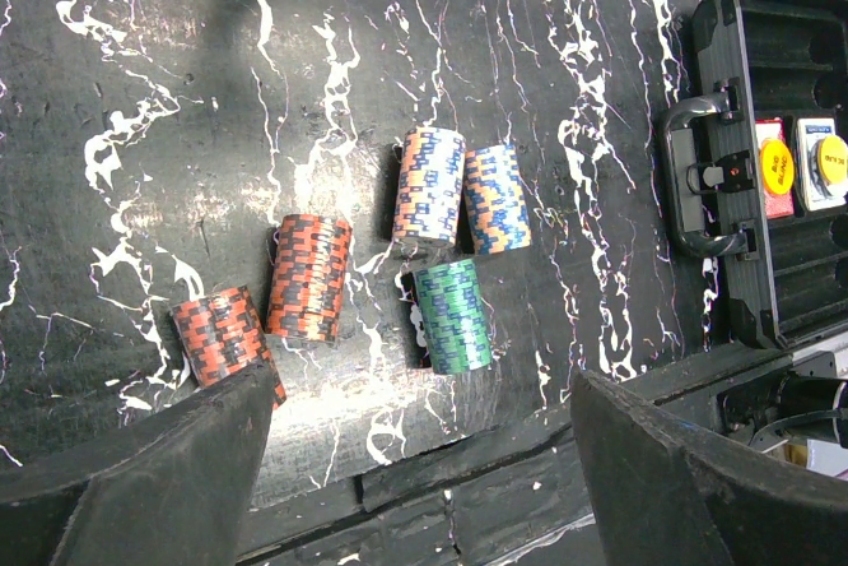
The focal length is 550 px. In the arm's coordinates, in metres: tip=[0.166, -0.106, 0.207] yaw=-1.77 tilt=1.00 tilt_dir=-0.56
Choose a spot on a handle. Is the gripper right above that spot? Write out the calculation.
Handle: at (702, 245)
Spot straight below the gripper: (259, 348)
Offset right in the picture ≈ 0.366 m
Offset up in the picture ≈ 0.085 m
Picture right, in the arm's axes = (cos(yaw), sin(yaw)) = (cos(-1.77), sin(-1.77)) = (-0.198, -0.980)
Picture up, in the arm's axes = (-sin(yaw), cos(yaw)) = (0.980, -0.198)
Move = offset right · picture right + offset up · picture up = 0.366 · (-0.198, -0.980) + 0.085 · (0.980, -0.198) = (0.011, -0.376) m
Goal = tip + move = (0.166, -0.106) + (0.011, -0.376) = (0.177, -0.482) m
Length of the move = √(0.011² + (-0.376)²) = 0.376 m
Lined up (within 0.02 m)? 0.376 ≥ 0.02, so no
